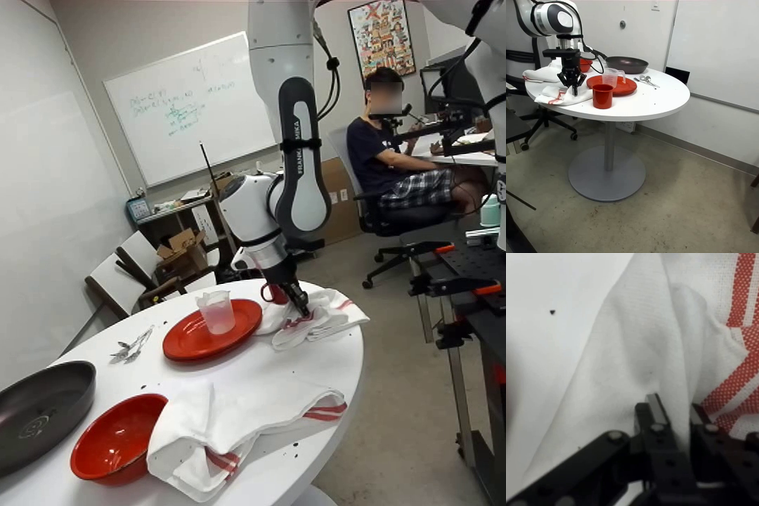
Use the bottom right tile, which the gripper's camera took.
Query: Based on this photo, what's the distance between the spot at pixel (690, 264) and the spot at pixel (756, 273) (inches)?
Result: 1.4 inches
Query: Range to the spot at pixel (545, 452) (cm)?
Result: 17.4 centimetres
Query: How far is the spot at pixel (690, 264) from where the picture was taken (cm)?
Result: 16.5 centimetres
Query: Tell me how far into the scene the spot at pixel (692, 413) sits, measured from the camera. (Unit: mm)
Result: 150 millimetres
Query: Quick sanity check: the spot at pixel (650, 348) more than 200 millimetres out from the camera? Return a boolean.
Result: false
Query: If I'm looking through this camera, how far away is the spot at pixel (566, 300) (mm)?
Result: 182 millimetres
